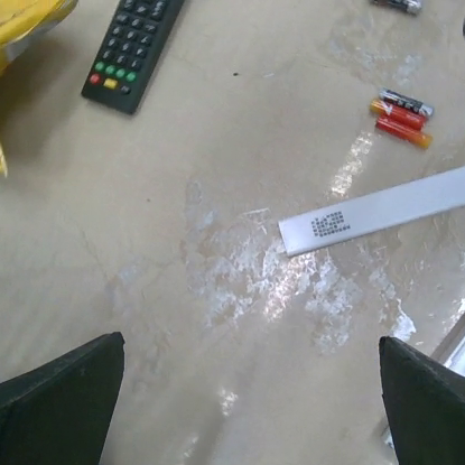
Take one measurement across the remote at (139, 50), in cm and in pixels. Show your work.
Physical size ≈ 4.8 cm
Opposite edges: (106, 36), (158, 59)
Apparent size = √((158 - 106)² + (59 - 36)²) = 57 px
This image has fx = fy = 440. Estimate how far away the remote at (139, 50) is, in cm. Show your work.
Distance from the camera = focal length · physical size / apparent size = 440 · 4.8 / 57 = 37.1 cm
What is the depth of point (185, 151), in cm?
35.2
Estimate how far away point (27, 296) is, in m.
0.348
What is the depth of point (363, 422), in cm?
30.7
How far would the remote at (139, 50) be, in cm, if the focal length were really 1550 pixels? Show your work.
Distance from the camera = focal length · physical size / apparent size = 1550 · 4.8 / 57 = 130.5 cm
